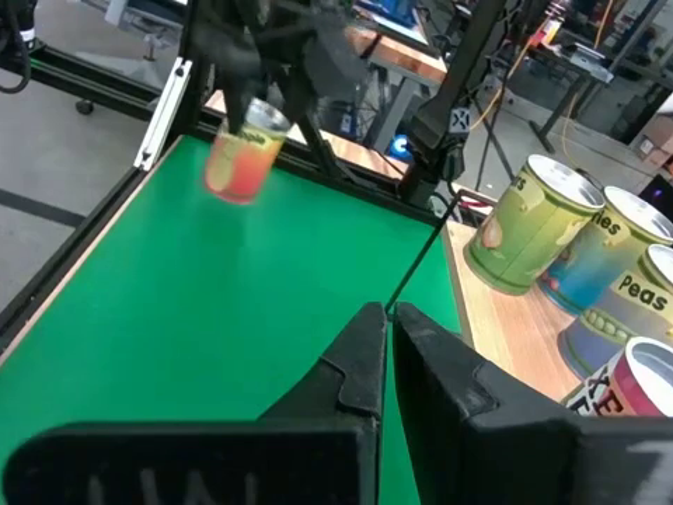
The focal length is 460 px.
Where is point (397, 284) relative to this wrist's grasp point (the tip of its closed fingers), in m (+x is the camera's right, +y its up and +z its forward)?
(0.062, -0.022, 0.465)

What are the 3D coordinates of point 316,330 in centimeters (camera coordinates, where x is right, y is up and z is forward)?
(-2.0, -8.0, 47.0)

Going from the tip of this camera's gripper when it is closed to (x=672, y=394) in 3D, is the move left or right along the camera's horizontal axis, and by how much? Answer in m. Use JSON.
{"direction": "right", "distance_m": 0.152}

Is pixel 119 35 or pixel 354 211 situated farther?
pixel 119 35

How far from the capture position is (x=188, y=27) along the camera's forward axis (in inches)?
22.23

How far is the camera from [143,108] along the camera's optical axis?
0.633 metres

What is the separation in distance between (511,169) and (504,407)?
3783 millimetres

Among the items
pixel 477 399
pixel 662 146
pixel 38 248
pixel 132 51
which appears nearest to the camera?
pixel 477 399

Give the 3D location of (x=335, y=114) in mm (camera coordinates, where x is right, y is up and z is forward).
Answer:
(-2, 763, 2518)

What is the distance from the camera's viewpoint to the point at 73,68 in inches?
25.34

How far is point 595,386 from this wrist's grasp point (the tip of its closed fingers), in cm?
17.9

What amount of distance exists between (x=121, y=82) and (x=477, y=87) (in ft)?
1.624

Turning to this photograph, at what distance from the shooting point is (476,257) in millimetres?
384

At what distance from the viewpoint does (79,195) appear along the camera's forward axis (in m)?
1.615

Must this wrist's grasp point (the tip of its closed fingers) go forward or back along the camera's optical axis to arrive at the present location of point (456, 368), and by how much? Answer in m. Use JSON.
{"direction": "back", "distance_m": 0.037}

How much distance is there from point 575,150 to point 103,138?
160.55 inches

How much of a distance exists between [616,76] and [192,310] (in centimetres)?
538.7

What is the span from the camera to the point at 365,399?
0.206 ft

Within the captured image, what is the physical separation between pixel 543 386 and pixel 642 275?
10.0 centimetres

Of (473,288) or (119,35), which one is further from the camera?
(119,35)

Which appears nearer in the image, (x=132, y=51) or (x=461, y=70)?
(x=461, y=70)

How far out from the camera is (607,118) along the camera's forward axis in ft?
15.563

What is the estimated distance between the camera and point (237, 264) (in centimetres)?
49.9

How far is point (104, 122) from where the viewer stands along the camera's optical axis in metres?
1.997

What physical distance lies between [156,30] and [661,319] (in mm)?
2372

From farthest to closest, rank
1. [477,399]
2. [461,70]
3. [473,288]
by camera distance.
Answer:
[461,70], [473,288], [477,399]

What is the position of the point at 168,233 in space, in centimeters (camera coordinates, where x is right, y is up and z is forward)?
(-17.9, 2.0, 49.6)
